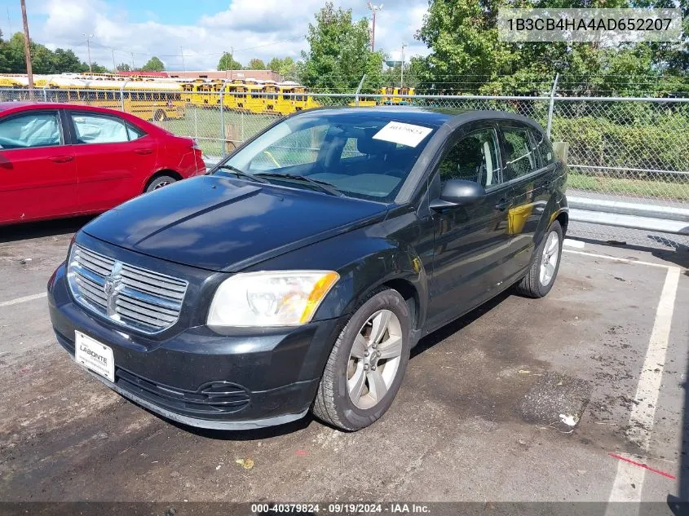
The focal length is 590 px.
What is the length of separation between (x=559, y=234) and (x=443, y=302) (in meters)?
2.58

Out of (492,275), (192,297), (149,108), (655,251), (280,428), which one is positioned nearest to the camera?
(192,297)

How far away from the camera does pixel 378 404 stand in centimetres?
326

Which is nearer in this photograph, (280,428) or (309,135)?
(280,428)

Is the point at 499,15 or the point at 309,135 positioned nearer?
the point at 309,135

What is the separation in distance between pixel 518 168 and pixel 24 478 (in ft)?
12.8

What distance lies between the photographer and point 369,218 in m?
3.21

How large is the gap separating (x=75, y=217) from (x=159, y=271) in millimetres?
5650

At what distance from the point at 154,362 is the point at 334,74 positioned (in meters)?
29.9

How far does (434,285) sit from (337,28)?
100 feet

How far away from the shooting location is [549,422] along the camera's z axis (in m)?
3.39

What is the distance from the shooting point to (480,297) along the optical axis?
4277mm

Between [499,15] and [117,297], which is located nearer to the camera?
[117,297]

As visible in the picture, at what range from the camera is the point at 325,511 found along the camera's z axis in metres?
2.61

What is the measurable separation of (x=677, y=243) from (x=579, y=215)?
1509mm

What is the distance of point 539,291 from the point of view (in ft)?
18.0

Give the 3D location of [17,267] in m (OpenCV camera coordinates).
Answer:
(-3.32, 0.10, 6.00)

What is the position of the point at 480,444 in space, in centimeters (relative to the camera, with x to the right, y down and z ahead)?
(72, 99, 313)

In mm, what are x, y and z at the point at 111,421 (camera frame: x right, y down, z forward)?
(-1289, 901, 3262)

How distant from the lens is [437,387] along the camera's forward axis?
3.77 metres

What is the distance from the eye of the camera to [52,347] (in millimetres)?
4145

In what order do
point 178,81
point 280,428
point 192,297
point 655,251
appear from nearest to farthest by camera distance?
point 192,297 < point 280,428 < point 655,251 < point 178,81

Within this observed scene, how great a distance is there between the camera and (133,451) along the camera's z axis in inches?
118
